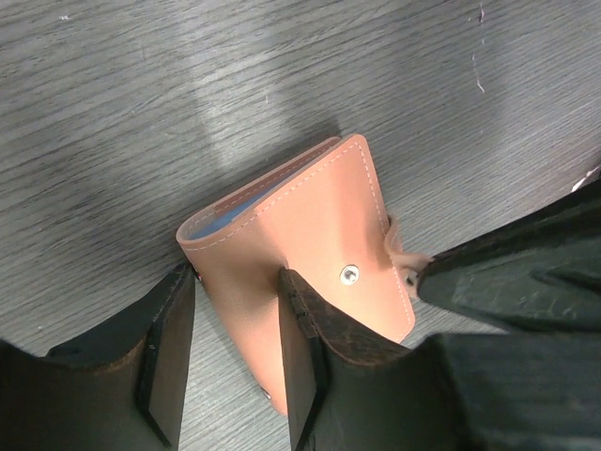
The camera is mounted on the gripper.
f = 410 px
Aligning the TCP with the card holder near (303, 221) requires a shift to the right.
